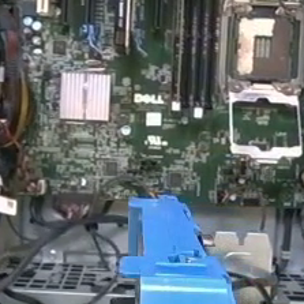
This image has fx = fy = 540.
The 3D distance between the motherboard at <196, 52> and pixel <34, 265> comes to 25 cm.
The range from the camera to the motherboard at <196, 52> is 49 cm.
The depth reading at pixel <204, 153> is 50 cm.
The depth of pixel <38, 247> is 49 cm.
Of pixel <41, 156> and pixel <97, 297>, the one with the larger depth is pixel <41, 156>.
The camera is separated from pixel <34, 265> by 50 cm.
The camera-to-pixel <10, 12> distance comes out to 43 cm.
